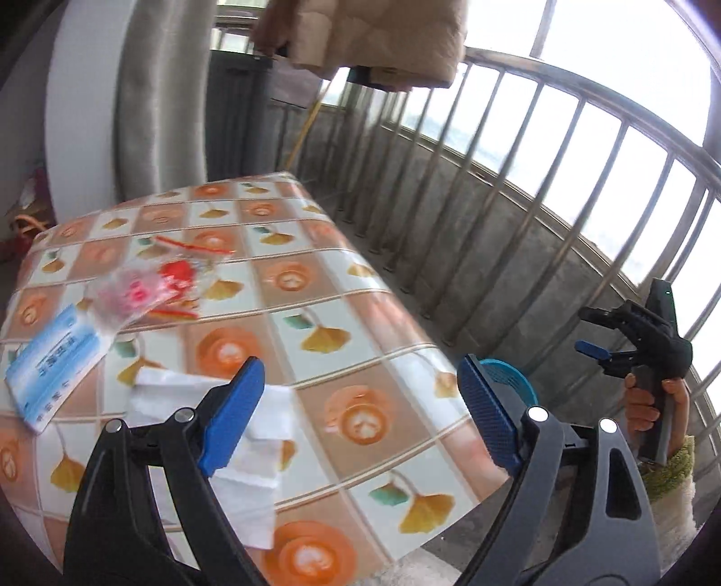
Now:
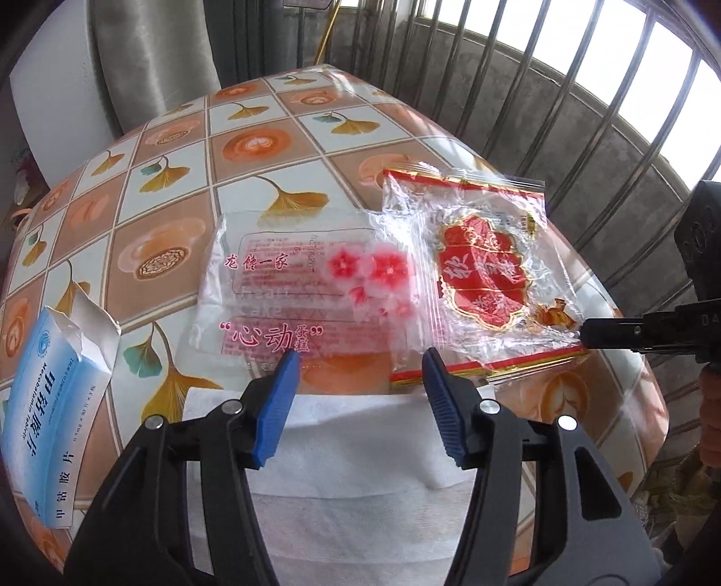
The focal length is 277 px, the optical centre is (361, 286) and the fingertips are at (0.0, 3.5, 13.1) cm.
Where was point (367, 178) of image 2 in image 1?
[270, 277]
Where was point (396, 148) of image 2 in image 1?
[297, 258]
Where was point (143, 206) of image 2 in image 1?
[138, 265]
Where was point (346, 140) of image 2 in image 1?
[268, 248]
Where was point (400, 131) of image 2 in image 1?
[307, 244]
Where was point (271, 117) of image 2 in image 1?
[227, 222]
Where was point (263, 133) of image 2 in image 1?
[219, 234]
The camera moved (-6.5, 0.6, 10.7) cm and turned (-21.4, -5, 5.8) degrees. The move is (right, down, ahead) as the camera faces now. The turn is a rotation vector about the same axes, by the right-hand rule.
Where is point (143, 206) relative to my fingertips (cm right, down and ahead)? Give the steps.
Same point in image 1: (138, 265)
Lens distortion: too large to triangulate
Depth ≈ 16.7 cm
Right of the camera ≈ -17.9 cm
Down from the camera ≈ -6.5 cm
Offset = (right, down, depth) - fingertips = (-17.9, -6.5, 16.7) - (0.0, 3.5, 13.1) = (-17.9, -10.0, 3.6) cm
Between the fingers? no
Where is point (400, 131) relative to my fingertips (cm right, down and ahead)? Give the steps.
Same point in image 1: (307, 244)
Lens distortion: too large to triangulate
Depth ≈ 24.5 cm
Right of the camera ≈ 3.9 cm
Down from the camera ≈ -15.5 cm
Offset = (right, down, depth) - fingertips = (3.9, -15.5, 24.5) - (0.0, 3.5, 13.1) = (3.9, -19.0, 11.4) cm
Between the fingers? no
